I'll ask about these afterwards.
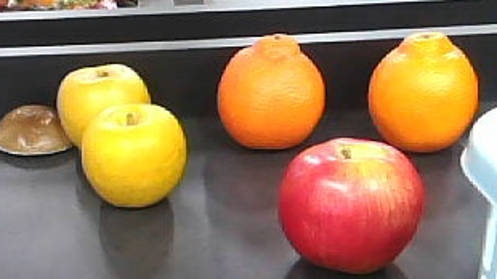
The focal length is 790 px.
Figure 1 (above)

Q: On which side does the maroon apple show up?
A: right
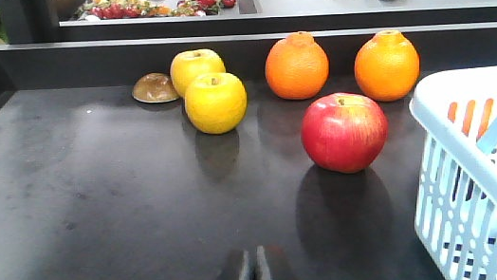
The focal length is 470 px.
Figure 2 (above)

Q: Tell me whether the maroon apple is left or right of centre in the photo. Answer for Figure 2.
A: right
